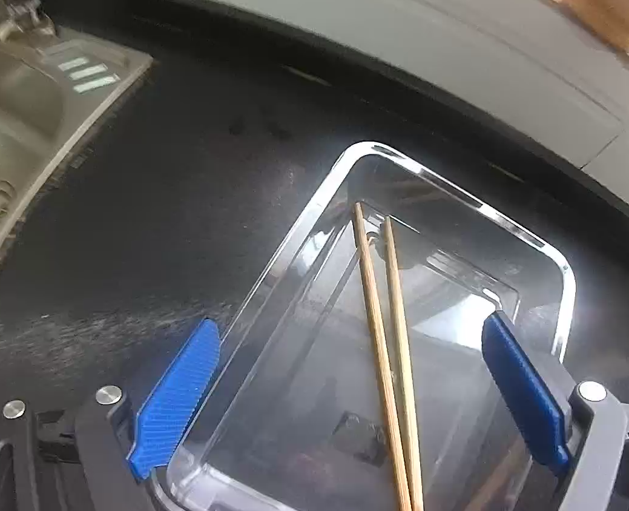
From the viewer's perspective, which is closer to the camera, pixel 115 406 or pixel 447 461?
pixel 115 406

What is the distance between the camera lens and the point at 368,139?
313 mm

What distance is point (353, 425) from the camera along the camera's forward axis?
22.3 cm

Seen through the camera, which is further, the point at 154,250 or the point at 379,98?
the point at 379,98

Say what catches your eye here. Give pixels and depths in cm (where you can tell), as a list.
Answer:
- clear plastic tray [557,273]
- black counter [152,200]: 26.0 cm

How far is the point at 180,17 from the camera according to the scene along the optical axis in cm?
31.9

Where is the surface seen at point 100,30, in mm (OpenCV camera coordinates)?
(-256, -249, 321)

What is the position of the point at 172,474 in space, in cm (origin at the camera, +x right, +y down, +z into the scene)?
(-7.7, 11.7, 16.3)

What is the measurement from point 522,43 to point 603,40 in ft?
0.230

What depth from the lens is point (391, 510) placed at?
0.202 metres

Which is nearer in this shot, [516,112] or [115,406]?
[115,406]

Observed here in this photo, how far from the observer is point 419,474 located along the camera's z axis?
207mm

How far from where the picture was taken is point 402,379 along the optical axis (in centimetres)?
23.2

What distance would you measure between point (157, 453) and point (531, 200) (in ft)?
1.205

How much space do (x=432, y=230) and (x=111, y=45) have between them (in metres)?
0.369

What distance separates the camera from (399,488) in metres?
0.203

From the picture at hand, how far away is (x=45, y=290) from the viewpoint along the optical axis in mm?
221

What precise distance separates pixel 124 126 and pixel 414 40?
0.856ft
